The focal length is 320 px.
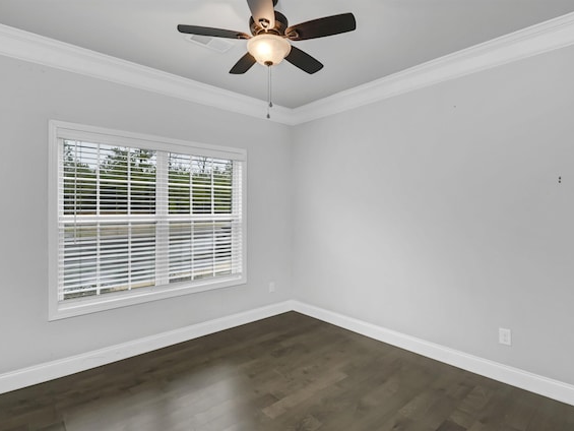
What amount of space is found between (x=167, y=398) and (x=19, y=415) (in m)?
0.97

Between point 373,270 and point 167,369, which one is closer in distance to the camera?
point 167,369

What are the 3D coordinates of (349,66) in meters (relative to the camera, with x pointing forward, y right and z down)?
(3.18, 0.62, -1.46)

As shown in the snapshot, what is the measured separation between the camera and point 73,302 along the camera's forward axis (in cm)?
288

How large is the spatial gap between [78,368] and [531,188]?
411 centimetres

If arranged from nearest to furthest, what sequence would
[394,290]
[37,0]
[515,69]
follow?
[37,0], [515,69], [394,290]

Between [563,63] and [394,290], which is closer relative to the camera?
[563,63]

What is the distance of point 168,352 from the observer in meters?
3.25

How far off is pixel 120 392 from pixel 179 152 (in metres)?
2.29

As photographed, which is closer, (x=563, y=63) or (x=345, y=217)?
(x=563, y=63)

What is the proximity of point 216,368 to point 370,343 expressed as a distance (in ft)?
5.39

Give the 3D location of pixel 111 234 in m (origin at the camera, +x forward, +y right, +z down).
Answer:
(3.07, -1.67, 0.18)

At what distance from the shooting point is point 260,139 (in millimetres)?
4265

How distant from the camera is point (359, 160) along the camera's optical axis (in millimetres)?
3825

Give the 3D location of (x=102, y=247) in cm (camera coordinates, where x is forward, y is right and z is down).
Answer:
(302, -173, 30)

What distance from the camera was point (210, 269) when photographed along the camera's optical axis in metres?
3.83

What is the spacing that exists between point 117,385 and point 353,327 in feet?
8.15

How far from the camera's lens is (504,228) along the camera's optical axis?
8.97 feet

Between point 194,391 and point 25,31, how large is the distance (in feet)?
10.3

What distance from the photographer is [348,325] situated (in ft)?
12.8

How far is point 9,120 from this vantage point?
8.43ft

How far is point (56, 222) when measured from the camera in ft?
9.02

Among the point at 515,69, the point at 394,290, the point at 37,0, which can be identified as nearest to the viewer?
the point at 37,0
